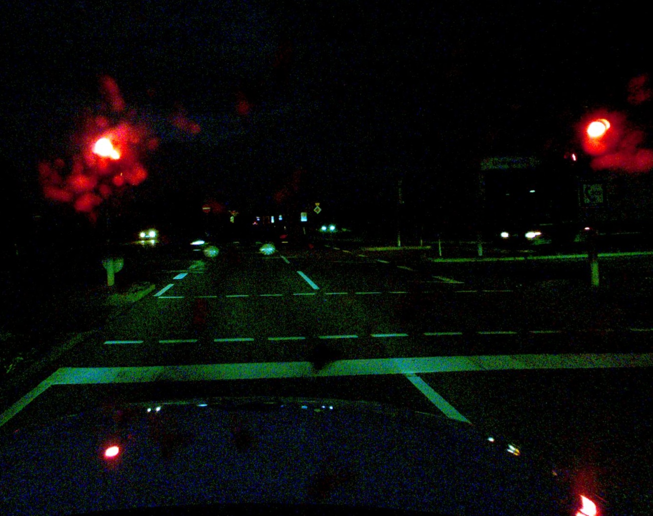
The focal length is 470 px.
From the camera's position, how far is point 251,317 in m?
7.50

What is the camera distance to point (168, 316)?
7.41 metres

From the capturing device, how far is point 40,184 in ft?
103

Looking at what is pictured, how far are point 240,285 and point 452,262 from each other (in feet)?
30.4

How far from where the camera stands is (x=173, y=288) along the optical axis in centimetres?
1070

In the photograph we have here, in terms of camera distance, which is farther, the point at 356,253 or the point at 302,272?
the point at 356,253

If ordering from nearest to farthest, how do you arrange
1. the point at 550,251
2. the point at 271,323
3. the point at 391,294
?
the point at 271,323
the point at 391,294
the point at 550,251

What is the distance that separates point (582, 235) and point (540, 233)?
6.97ft

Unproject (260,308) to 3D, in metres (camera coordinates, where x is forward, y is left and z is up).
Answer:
(8.32, 1.21, -0.89)

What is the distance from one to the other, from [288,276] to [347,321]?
19.7 feet

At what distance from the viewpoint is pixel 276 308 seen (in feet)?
27.1

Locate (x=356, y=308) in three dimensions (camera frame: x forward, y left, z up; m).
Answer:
(8.41, -0.44, -0.86)

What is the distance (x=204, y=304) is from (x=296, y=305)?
1.75 m

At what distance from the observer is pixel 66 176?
32050mm

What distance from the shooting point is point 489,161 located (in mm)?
18832

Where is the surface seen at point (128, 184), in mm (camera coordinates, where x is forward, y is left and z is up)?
(10242, 4654, 1672)

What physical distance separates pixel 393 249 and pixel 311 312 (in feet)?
61.2

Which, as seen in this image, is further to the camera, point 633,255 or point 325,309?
point 633,255

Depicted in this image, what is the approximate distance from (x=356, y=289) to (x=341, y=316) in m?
3.16

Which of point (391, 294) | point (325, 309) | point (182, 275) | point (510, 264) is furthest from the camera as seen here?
point (510, 264)

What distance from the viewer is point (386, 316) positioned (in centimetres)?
787

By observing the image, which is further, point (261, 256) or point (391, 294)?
point (261, 256)

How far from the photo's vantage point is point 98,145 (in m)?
9.57
